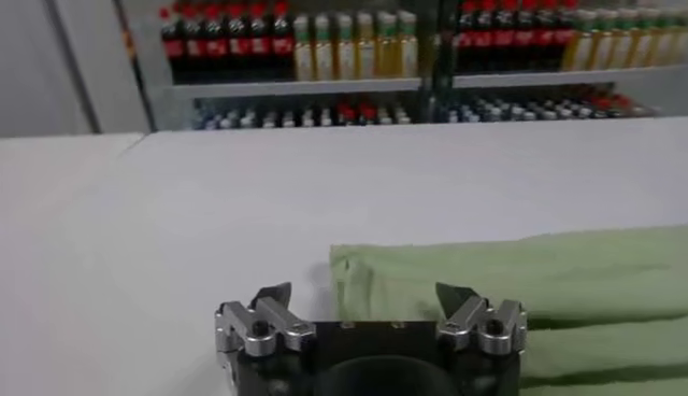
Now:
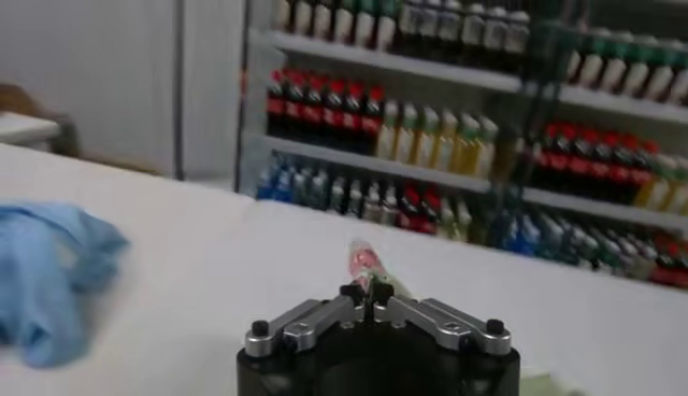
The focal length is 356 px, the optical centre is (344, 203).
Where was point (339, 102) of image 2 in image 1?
[242, 28]
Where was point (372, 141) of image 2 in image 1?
[290, 63]
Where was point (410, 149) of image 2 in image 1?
[331, 62]
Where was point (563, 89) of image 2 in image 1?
out of view
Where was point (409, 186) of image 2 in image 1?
[342, 104]
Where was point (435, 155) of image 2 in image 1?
[359, 62]
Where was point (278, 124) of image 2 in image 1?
[183, 69]
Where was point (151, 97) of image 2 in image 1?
[42, 79]
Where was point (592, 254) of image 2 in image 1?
hidden
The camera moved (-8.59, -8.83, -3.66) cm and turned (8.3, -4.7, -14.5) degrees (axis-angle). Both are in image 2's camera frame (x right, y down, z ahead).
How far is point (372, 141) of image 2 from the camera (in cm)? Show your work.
In image 1: (290, 63)
Lens distortion: small
Corrected for the turn = (290, 63) rotated by (-8.3, 4.7, 14.5) degrees = (350, 115)
Shift in y = 115 - 141 = -26 px
Pixels from centre = 115 - 203 = -88 px
Depth = (focal length * move down - pixels from centre * move ahead) / shift = (356 * (-8.83) - (-88) * (-3.66)) / (-26) = (-3143.48 - 322.08) / (-26) = -3465.56 / (-26) = 133.3 cm
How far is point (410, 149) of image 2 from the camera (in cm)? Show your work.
In image 1: (331, 62)
Lens distortion: small
Corrected for the turn = (331, 62) rotated by (-8.3, 4.7, 14.5) degrees = (388, 123)
Shift in y = 123 - 149 = -26 px
Pixels from centre = 123 - 203 = -80 px
Depth = (focal length * move down - pixels from centre * move ahead) / shift = (356 * (-8.83) - (-80) * (-3.66)) / (-26) = (-3143.48 - 292.8) / (-26) = -3436.28 / (-26) = 132.2 cm
